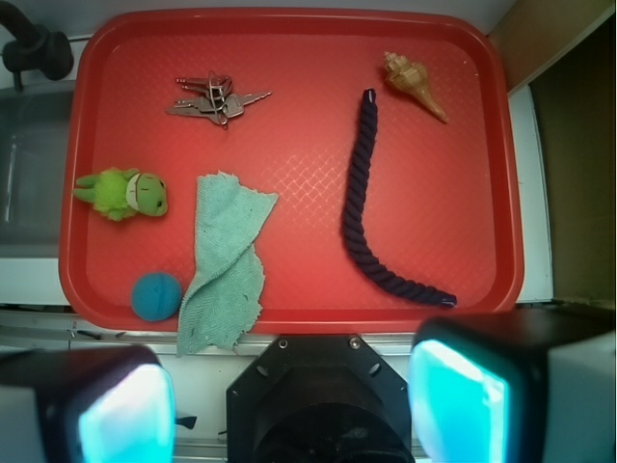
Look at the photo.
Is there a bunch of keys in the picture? Yes, there is a bunch of keys in the picture.
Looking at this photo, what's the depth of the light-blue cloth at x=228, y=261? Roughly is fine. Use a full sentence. Measured from the camera, the light-blue cloth at x=228, y=261 is 26 centimetres away.
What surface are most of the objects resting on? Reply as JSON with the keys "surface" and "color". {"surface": "tray", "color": "red"}
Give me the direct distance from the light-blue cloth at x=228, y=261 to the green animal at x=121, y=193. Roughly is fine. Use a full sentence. The segment joining the light-blue cloth at x=228, y=261 and the green animal at x=121, y=193 has a length of 10 centimetres.
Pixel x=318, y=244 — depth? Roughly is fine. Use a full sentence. From the viewpoint of this photo, pixel x=318, y=244 is 28 centimetres away.
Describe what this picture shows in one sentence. A red tray seen from above holds a set of keys, a seashell, a dark twisted rope, a green plush toy, a blue ball and a pale green cloth, with parts of a black gripper at the bottom of the view.
